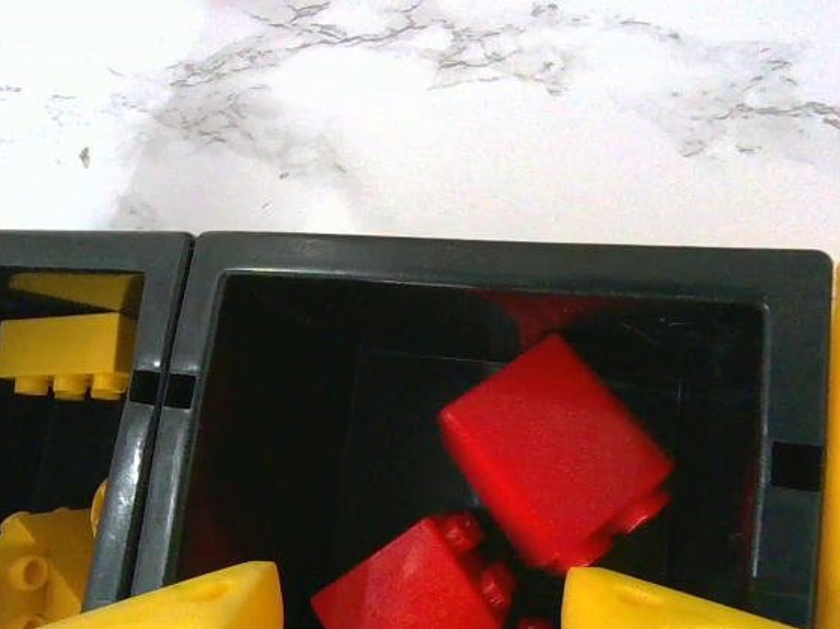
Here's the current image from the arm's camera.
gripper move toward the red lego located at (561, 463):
Right 1.1 inches / up 0.1 inches / forward 1.4 inches.
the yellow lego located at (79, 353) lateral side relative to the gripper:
Left.
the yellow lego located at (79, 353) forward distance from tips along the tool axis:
3.9 inches.
